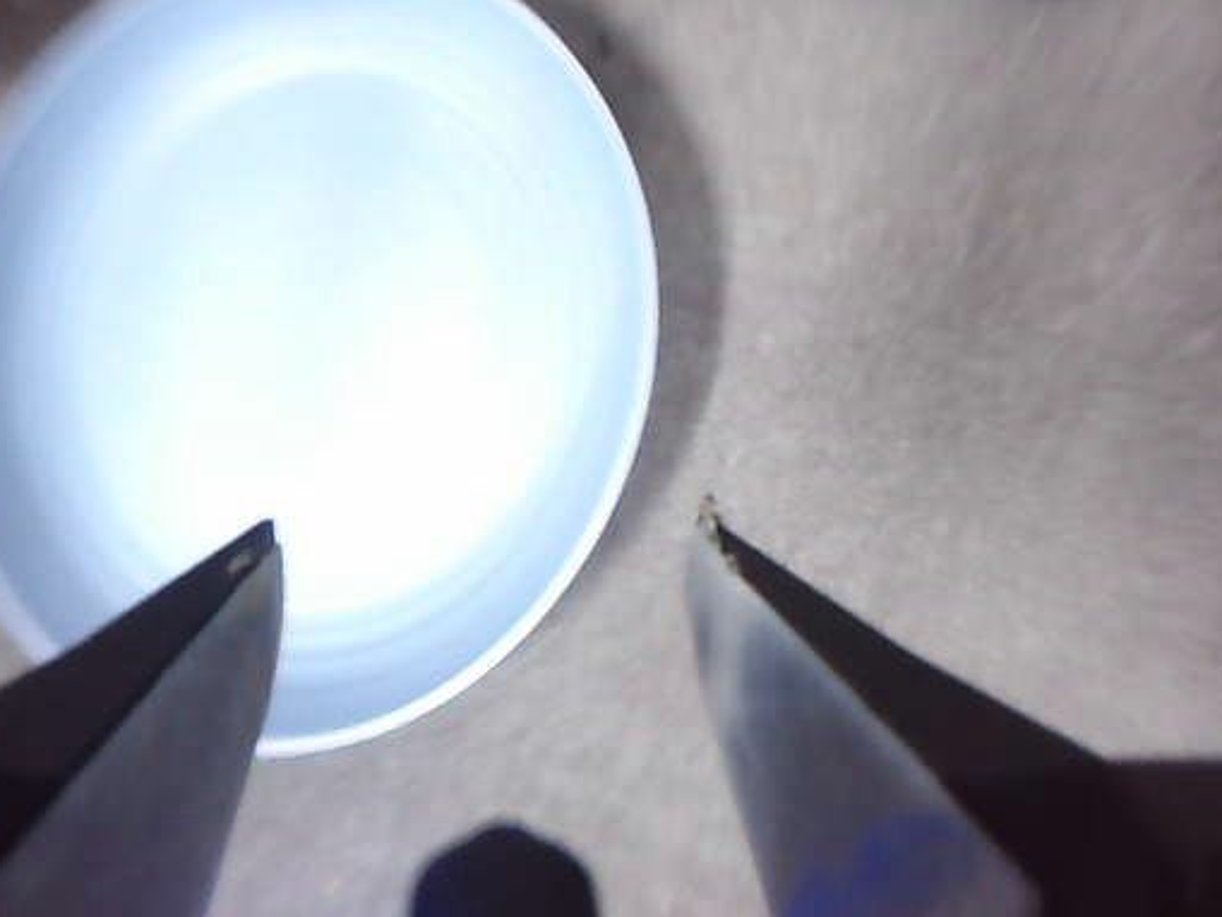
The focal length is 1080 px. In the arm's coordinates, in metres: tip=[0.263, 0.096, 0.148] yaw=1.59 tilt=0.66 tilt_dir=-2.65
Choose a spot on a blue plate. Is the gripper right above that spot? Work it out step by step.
Blue plate: at (63, 562)
Going straight down, the gripper lands at: (680, 584)
Error right in the picture ≈ -0.171 m
Error up in the picture ≈ 0.002 m
Picture right, in the arm's axes = (cos(yaw), sin(yaw)) = (cos(1.59), sin(1.59)) = (-0.019, 1.000)
Picture up, in the arm's axes = (-sin(yaw), cos(yaw)) = (-1.000, -0.019)
Move = error right * picture right + error up * picture up = -0.171 * (-0.019, 1.000) + 0.002 * (-1.000, -0.019) = (0.001, -0.171) m
New position = tip + move = (0.263, 0.096) + (0.001, -0.171) = (0.264, -0.075) m
Length of the move = sqrt(0.001^2 + (-0.171)^2) = 0.171 m
Lined up (within 0.02 m)? 0.171 >= 0.02, so no
